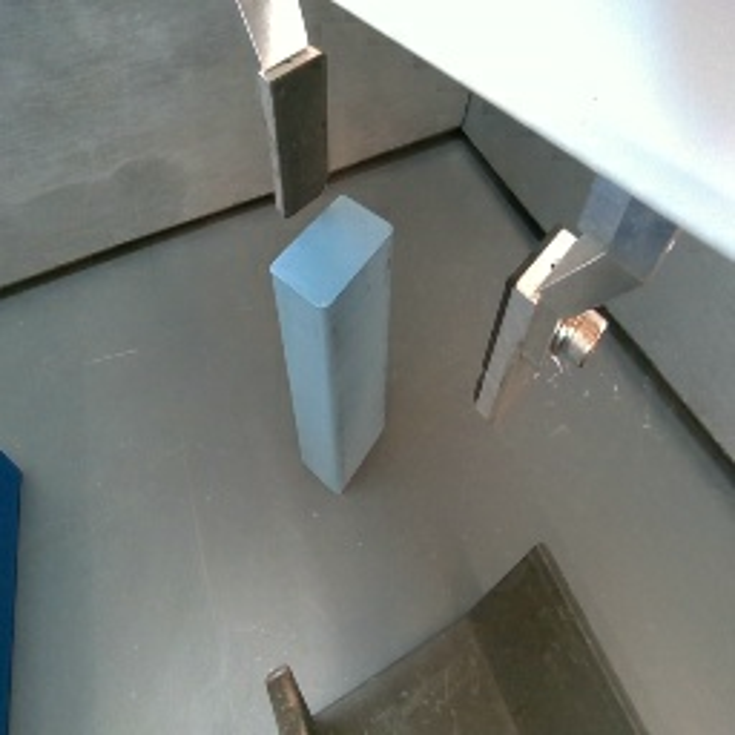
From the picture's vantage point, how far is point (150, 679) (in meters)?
0.186

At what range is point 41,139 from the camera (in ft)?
0.925

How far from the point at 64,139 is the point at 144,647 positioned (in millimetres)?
242

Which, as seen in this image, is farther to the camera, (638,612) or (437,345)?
(437,345)

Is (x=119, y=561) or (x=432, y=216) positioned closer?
(x=119, y=561)

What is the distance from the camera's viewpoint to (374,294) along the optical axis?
170 mm

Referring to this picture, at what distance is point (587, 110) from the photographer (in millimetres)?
67

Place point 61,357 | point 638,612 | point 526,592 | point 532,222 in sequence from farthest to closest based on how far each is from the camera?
point 532,222, point 61,357, point 638,612, point 526,592

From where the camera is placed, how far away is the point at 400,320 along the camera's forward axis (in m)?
0.278

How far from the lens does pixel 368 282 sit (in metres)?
0.163

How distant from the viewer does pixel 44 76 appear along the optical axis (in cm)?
27.9

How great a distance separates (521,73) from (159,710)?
8.14 inches

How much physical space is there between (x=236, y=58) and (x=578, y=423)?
0.925 ft

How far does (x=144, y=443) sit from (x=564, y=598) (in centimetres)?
20.7

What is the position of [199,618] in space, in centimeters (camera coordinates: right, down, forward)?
(-7.0, 8.2, 19.7)

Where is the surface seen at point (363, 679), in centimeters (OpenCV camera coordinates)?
(0.2, 9.6, 18.5)

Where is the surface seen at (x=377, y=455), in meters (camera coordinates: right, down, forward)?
(0.010, 0.033, 0.235)

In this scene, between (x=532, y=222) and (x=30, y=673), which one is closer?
(x=30, y=673)

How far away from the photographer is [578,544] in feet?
0.690

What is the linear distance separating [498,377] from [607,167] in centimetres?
5.8

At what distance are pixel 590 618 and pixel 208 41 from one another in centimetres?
33.9

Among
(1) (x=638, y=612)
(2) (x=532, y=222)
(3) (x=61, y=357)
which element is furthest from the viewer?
(2) (x=532, y=222)

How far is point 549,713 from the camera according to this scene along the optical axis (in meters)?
0.162
